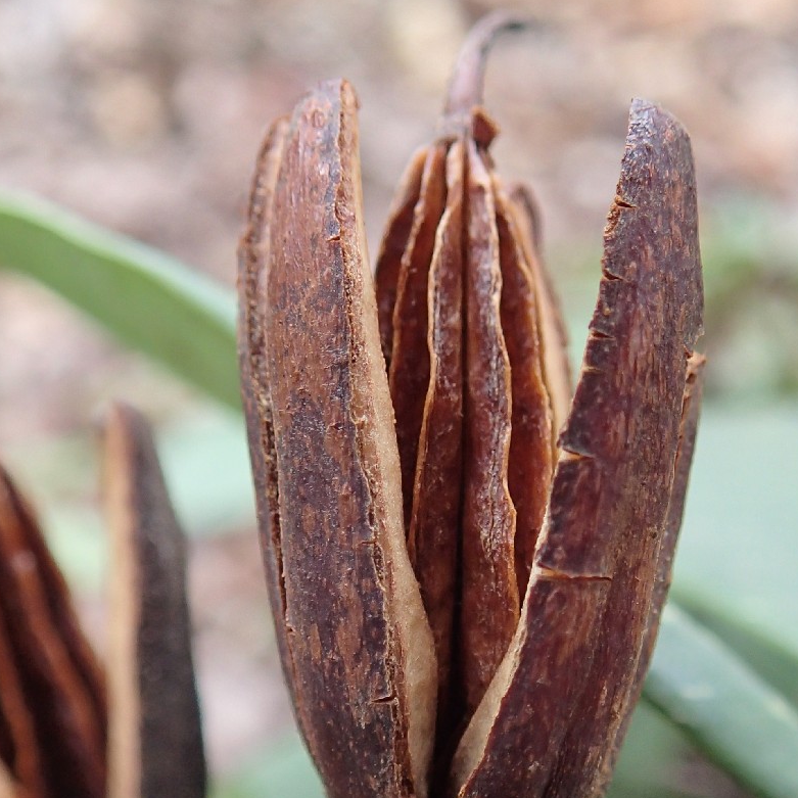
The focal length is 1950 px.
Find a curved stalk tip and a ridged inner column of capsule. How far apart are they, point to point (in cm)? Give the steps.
Curved stalk tip: pixel (476, 61), depth ≈ 5.0 cm
Ridged inner column of capsule: pixel (466, 399), depth ≈ 4.6 cm
Offset in the image plane ≈ 0.9 cm
Depth offset = 5.0 − 4.6 = 0.4 cm
Distance = √(offset in the image plane² + depth offset²) = √(0.9² + 0.4²) = 1.0 cm
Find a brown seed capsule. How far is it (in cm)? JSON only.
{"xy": [466, 491], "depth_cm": 4.6}
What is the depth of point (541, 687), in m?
0.04
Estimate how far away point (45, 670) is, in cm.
6.0
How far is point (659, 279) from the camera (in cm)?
4.2
